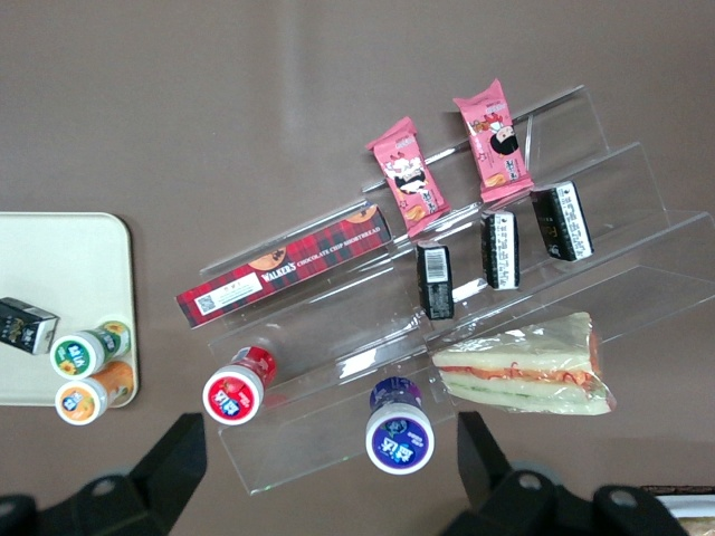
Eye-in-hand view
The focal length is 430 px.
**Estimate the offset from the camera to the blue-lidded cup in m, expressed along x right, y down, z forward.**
(0.029, 0.133, 0.343)

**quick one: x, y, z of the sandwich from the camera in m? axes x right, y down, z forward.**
(0.139, 0.078, 0.334)

